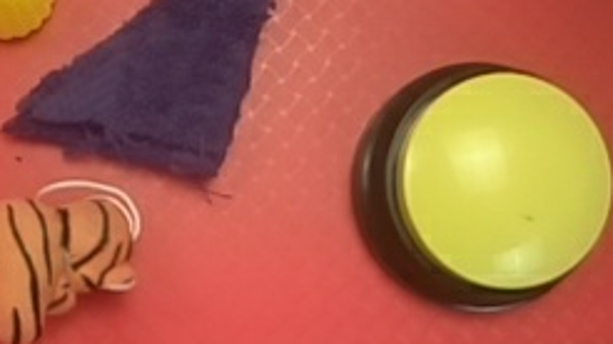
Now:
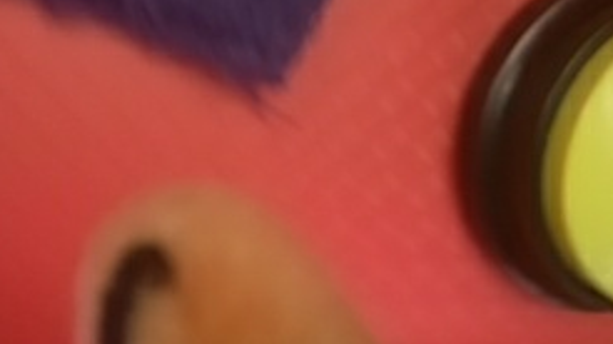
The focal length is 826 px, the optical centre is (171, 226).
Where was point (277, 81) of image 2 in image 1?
[213, 173]
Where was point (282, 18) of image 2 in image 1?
[207, 135]
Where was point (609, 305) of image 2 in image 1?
[467, 285]
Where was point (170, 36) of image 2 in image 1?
[140, 157]
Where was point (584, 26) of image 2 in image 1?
[404, 106]
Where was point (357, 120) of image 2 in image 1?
[277, 199]
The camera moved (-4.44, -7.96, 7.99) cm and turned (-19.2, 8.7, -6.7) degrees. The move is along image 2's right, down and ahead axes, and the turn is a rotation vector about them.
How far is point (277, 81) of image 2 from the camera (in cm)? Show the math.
Match in image 1: (213, 173)
Lens distortion: small
Corrected for the turn = (213, 173) rotated by (19.2, -8.7, 6.7) degrees = (108, -125)
Parallax in y = -125 - 81 = -206 px
Pixels from centre = -125 - 226 = -351 px
Depth = (focal length · move down - pixels from centre · move ahead) / parallax = (826 · (-7.96) - (-351) · 7.99) / (-206) = (-6574.96 - (-2804.49)) / (-206) = -3770.47 / (-206) = 18.3 cm
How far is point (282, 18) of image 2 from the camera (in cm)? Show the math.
Match in image 1: (207, 135)
Lens distortion: small
Corrected for the turn = (207, 135) rotated by (19.2, -8.7, 6.7) degrees = (107, -171)
Parallax in y = -171 - 18 = -189 px
Pixels from centre = -171 - 226 = -397 px
Depth = (focal length · move down - pixels from centre · move ahead) / parallax = (826 · (-7.96) - (-397) · 7.99) / (-189) = (-6574.96 - (-3172.03)) / (-189) = -3402.93 / (-189) = 18.0 cm
